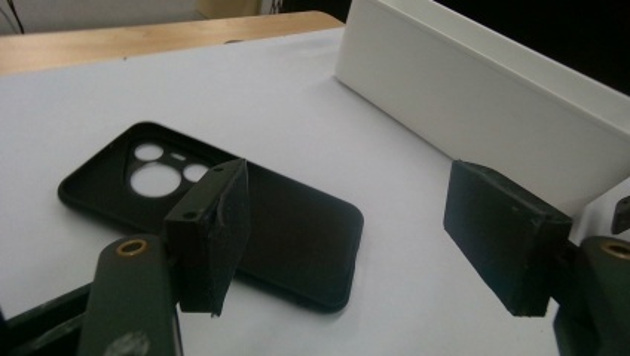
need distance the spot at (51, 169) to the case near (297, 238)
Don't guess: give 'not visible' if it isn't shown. A straight line from the spot at (51, 169) to the case near (297, 238) would be 151 millimeters long.
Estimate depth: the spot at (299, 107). In this image, the depth of the spot at (299, 107) is roughly 303 millimeters.
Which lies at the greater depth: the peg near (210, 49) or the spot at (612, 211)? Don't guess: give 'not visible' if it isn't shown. not visible
